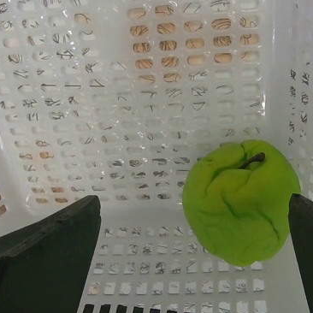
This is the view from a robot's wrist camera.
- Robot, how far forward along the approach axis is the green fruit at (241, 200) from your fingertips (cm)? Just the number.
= 1.1
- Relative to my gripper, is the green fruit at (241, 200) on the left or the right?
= right
